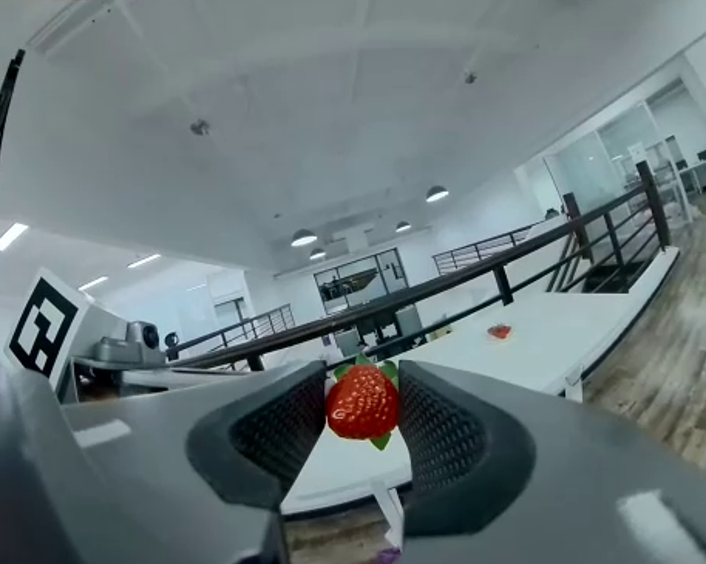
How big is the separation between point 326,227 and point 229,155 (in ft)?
12.503

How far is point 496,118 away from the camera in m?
3.176

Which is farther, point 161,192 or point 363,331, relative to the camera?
point 363,331

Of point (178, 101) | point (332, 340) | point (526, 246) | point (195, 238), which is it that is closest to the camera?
point (526, 246)

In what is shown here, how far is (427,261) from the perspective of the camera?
7.228 metres

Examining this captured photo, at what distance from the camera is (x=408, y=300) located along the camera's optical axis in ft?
3.651

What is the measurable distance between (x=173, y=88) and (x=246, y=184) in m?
2.254

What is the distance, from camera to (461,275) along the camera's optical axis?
1.120 m

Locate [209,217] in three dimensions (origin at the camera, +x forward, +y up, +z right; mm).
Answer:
(3651, 1068, -2536)

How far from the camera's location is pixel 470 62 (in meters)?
1.715

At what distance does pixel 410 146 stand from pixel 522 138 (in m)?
2.157

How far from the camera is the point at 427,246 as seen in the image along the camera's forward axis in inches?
284.04

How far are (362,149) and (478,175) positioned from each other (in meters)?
2.702

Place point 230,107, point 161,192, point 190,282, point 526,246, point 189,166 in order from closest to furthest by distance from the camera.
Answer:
1. point 526,246
2. point 230,107
3. point 161,192
4. point 189,166
5. point 190,282

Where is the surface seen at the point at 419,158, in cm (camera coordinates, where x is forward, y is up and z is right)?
(467.6, 278.7, 150.1)

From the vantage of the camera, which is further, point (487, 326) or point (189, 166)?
point (189, 166)

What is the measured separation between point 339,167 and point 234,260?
114.07 inches

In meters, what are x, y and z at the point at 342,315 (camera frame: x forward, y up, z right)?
(1.098, -0.160, -0.051)

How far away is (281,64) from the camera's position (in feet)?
5.945

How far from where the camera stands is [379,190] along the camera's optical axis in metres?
5.746

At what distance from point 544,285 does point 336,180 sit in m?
4.330

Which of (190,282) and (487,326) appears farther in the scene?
(190,282)

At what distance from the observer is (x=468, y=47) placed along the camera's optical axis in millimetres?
1915
